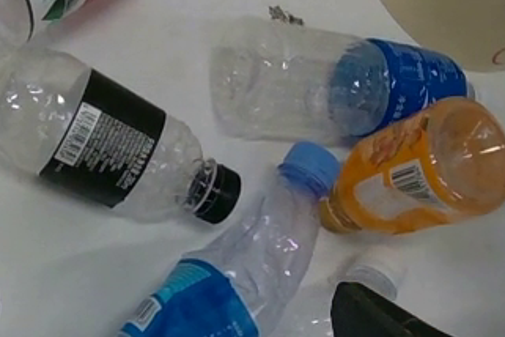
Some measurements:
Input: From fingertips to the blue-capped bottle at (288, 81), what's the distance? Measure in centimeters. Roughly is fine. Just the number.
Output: 31
